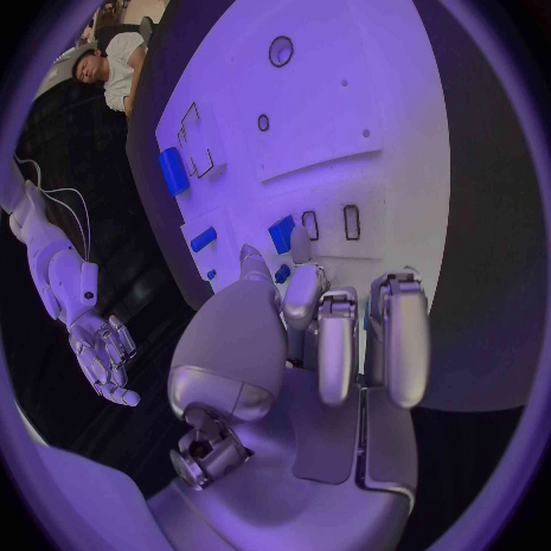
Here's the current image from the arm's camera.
**Point to a small blue peg, then give the depth in inches. Answer none if you can't see it.**
(281, 234), 5.4 inches

